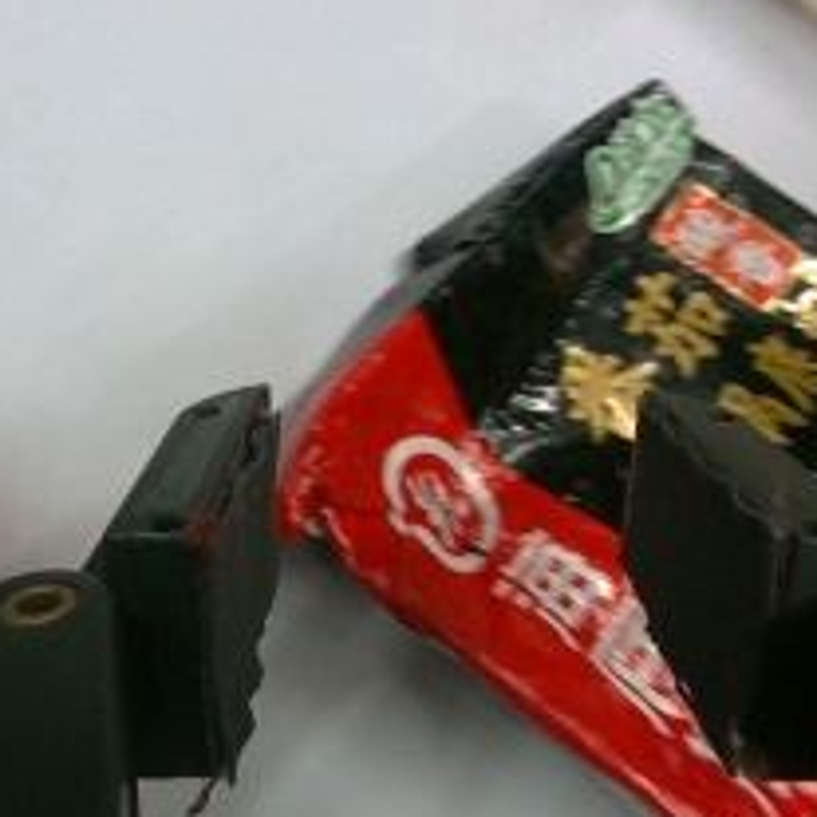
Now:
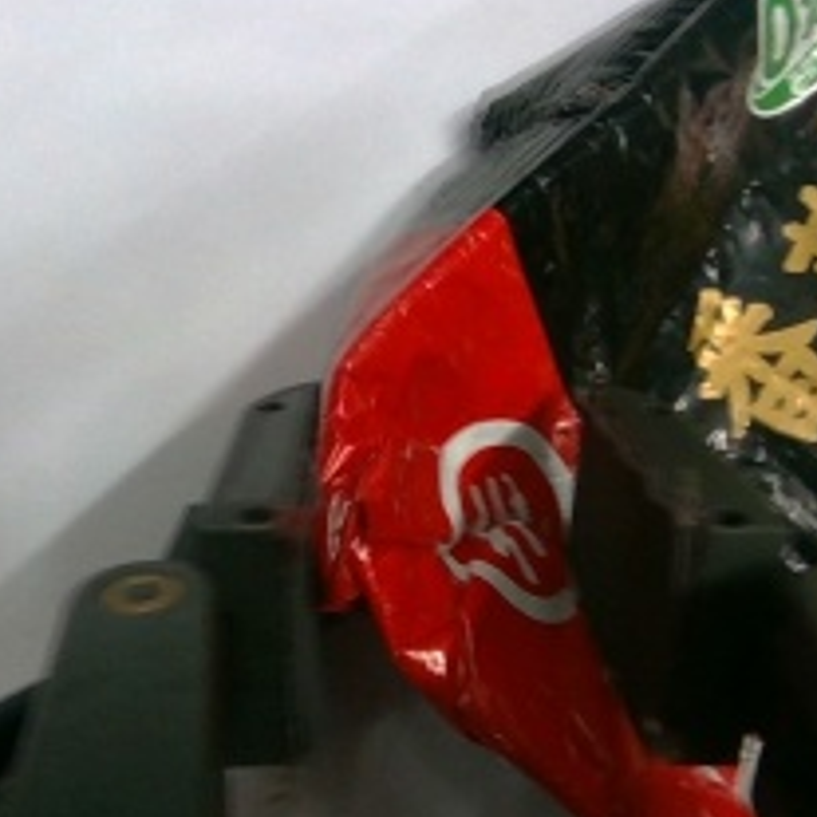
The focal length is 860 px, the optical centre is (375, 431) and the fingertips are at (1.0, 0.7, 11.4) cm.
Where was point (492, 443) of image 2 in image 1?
[420, 451]
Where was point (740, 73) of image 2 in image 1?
[579, 208]
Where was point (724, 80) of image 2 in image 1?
[567, 214]
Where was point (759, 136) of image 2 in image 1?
[602, 245]
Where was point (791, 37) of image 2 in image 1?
[618, 180]
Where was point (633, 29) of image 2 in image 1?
[511, 184]
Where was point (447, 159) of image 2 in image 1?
[394, 284]
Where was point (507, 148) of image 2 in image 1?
[429, 271]
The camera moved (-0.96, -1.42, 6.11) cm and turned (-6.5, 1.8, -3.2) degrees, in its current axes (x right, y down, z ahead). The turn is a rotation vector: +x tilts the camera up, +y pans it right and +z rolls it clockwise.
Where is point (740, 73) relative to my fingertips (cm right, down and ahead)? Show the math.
Match in image 1: (579, 208)
Lens distortion: small
Corrected for the turn = (579, 208) rotated by (6.5, -1.8, 3.2) degrees = (573, 114)
Parallax in x = 573 - 740 = -167 px
Pixels from centre = 573 - 375 = 198 px
Depth = (focal length · move right - pixels from centre · move ahead) / parallax = (860 · (-0.96) - 198 · 6.11) / (-167) = (-825.6 - 1209.78) / (-167) = -2035.38 / (-167) = 12.2 cm
Right of the camera = (x - centre x) · depth / focal length = (740 - 375) · 12.2 / 860 = 5.2 cm
Down from the camera = (y - centre y) · depth / focal length = (73 - 431) · 12.2 / 860 = -5.1 cm
From the fingertips = (right, down, depth) - fingertips = (5.2, -5.1, 12.2) - (1.0, 0.7, 11.4) = (4.2, -5.8, 0.8) cm
Would closing now pinch that exact spot? no
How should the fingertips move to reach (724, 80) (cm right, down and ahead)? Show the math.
Match in image 1: (567, 214)
Lens distortion: small
Corrected for the turn = (567, 214) rotated by (6.5, -1.8, 3.2) degrees = (560, 119)
Parallax in x = 560 - 724 = -164 px
Pixels from centre = 560 - 375 = 185 px
Depth = (focal length · move right - pixels from centre · move ahead) / parallax = (860 · (-0.96) - 185 · 6.11) / (-164) = (-825.6 - 1130.35) / (-164) = -1955.95 / (-164) = 11.9 cm
Right of the camera = (x - centre x) · depth / focal length = (724 - 375) · 11.9 / 860 = 4.8 cm
Down from the camera = (y - centre y) · depth / focal length = (80 - 431) · 11.9 / 860 = -4.9 cm
From the fingertips = (right, down, depth) - fingertips = (4.8, -4.9, 11.9) - (1.0, 0.7, 11.4) = (3.8, -5.6, 0.5) cm
Would closing now pinch that exact spot? no
